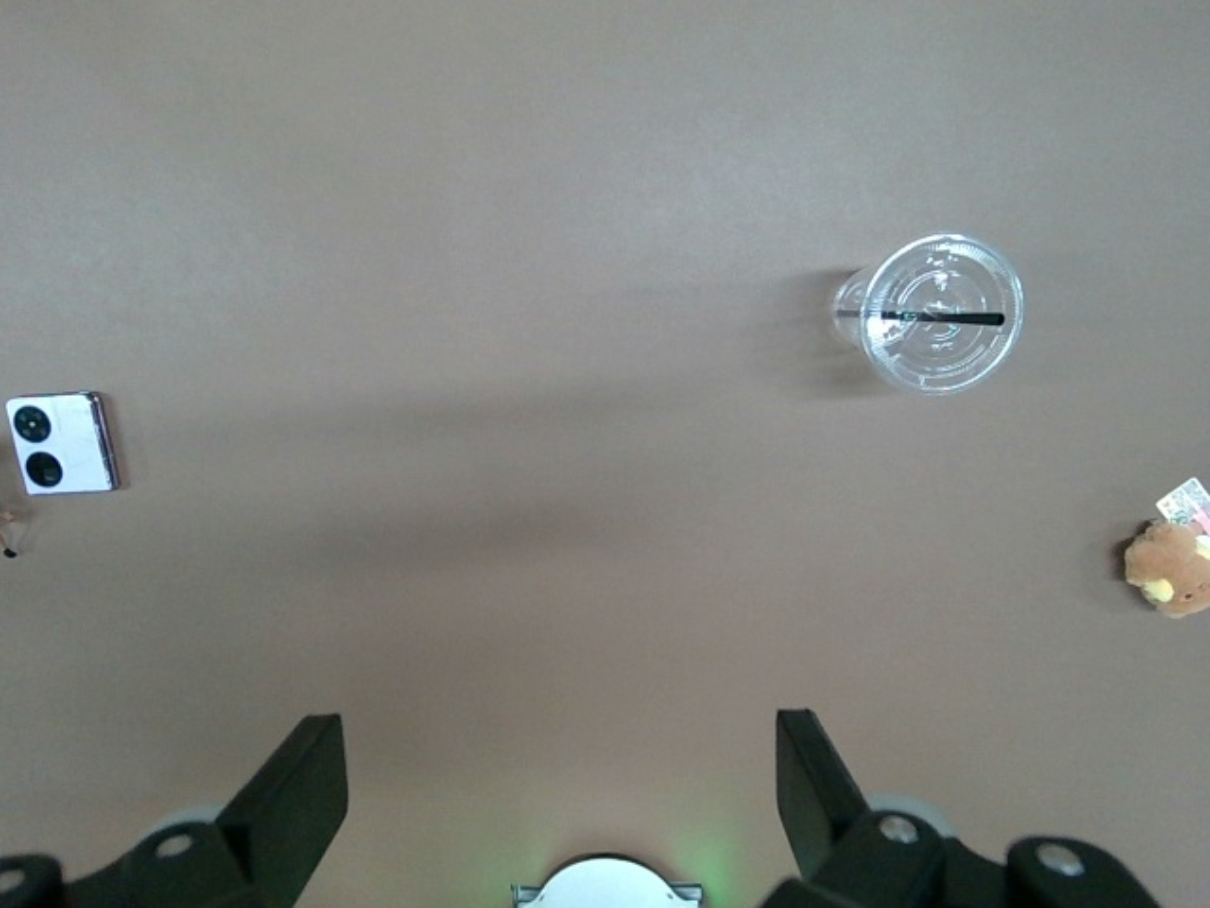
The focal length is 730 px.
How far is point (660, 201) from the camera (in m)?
0.565
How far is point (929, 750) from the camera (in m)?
0.663
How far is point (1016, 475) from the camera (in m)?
0.600
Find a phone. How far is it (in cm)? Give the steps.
Location: (61, 430)
Opposite edges: (52, 394), (73, 491)
Size in the image = sqrt((73 - 52)^2 + (491 - 394)^2) = 99 px
True size ≈ 8.5 cm
Depth = focal length * true size / size in the image = 730 * 8.5 / 99 = 62.7 cm
